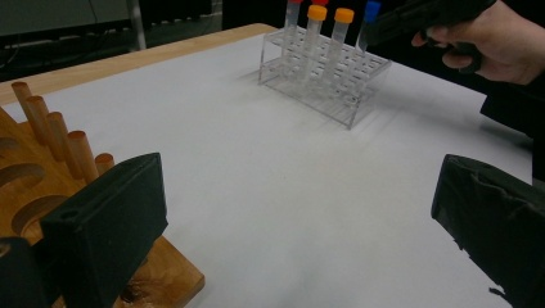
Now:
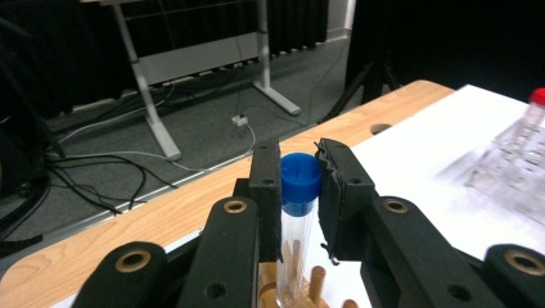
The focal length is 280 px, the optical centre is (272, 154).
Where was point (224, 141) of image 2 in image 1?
hidden
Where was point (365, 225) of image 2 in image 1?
on the gripper
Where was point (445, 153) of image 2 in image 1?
[252, 65]
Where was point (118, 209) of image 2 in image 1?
out of view
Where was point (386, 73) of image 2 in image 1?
hidden
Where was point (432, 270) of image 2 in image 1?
on the gripper
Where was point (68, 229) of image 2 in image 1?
out of view
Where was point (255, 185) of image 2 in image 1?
on the gripper
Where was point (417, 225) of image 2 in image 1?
on the gripper
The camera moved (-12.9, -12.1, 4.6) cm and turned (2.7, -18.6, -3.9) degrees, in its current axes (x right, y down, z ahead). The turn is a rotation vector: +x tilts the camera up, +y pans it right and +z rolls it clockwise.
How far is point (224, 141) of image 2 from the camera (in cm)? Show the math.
Same point in image 1: hidden, so can't triangulate
Depth ≈ 150.4 cm
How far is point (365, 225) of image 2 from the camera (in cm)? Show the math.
Same point in image 1: it moves with the camera, so can't triangulate
Depth ≈ 7.5 cm
